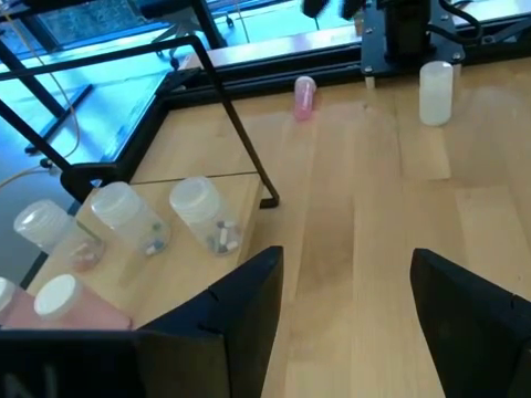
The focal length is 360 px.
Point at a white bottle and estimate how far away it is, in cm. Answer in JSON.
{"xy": [437, 71], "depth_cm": 35.3}
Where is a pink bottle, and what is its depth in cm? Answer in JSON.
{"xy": [304, 87], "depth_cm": 46.7}
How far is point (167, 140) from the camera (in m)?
0.493
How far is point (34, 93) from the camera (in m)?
2.743
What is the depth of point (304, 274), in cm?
31.1
